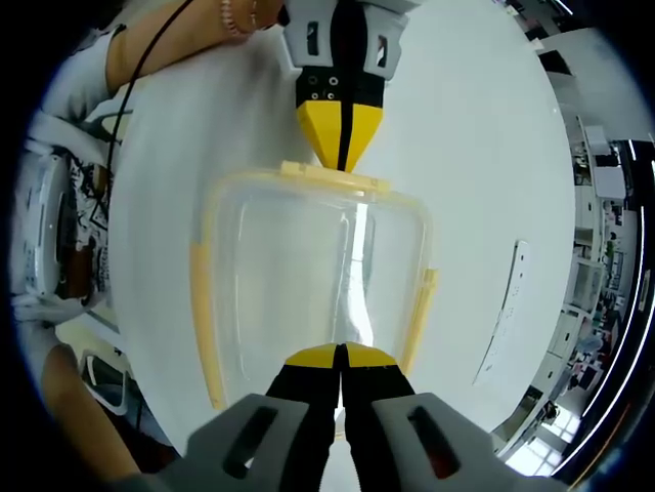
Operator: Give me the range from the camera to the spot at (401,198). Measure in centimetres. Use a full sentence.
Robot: From the viewpoint of this photo, the spot at (401,198) is 20.6 cm away.
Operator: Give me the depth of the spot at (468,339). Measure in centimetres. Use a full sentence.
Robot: From where the picture was taken, the spot at (468,339) is about 26.9 cm away.
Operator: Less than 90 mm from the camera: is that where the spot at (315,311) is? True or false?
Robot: false
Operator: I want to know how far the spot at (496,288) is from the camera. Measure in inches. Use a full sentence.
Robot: The spot at (496,288) is at a depth of 10.8 in.
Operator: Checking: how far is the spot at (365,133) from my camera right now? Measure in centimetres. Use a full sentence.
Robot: Looking through the camera, the spot at (365,133) is about 11.3 cm away.
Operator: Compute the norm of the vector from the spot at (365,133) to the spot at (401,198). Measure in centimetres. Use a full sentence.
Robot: The real-world distance between the spot at (365,133) and the spot at (401,198) is approximately 10.6 cm.
